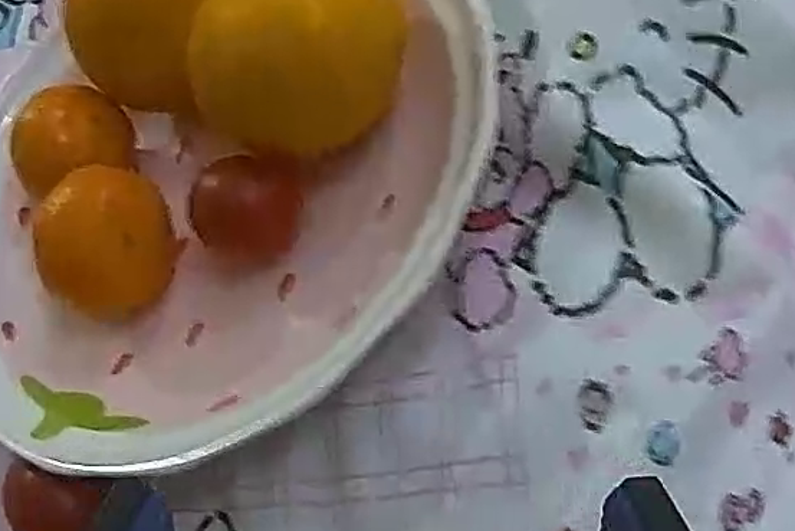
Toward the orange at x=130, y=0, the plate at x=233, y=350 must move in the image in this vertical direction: up.
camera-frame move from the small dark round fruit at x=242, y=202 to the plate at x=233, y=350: 4 mm left, 41 mm down and 7 mm forward
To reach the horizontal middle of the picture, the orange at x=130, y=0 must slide right.
